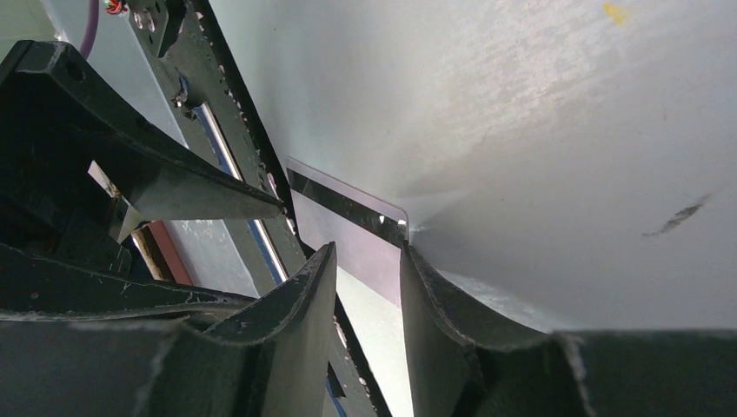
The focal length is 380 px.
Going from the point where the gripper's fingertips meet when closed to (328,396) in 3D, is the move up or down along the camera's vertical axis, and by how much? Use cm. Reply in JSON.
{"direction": "down", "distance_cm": 13.3}

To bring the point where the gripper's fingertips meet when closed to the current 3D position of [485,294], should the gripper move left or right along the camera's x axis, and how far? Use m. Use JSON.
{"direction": "right", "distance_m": 0.041}

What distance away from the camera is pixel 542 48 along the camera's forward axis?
3.29 inches

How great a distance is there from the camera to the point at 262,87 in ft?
0.607

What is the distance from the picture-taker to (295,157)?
18.8cm

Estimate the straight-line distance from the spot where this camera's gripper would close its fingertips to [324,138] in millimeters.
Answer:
53

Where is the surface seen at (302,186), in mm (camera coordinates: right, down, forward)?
(-36, -12, 195)

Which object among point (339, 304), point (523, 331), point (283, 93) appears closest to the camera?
point (523, 331)

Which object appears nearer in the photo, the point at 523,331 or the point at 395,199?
the point at 523,331

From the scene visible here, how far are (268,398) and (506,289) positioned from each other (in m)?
0.088

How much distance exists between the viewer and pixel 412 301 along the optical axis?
108 millimetres

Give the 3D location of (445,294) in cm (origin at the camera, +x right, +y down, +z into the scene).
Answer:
(1.8, 2.1, 9.3)

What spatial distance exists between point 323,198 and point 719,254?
14.4 cm

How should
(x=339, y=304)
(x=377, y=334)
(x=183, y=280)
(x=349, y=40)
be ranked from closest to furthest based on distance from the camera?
(x=349, y=40) < (x=377, y=334) < (x=339, y=304) < (x=183, y=280)

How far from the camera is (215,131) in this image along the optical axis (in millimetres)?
252

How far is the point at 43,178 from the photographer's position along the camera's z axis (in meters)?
0.144

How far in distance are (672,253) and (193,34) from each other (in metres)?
0.241

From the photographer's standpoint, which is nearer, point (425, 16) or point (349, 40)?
point (425, 16)

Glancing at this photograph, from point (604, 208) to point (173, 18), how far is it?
240mm

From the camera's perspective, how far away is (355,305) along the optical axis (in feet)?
0.682

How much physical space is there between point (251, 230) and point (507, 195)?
0.680 ft

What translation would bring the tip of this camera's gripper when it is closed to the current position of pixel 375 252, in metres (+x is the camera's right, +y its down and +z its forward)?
(0.003, 0.003, 0.019)

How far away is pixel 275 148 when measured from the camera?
0.659 ft

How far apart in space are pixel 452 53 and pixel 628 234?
63 millimetres

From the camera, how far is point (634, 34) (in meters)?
0.071

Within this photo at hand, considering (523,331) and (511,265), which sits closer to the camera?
(523,331)

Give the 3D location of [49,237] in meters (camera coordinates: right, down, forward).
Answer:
(-0.130, 0.012, 0.150)
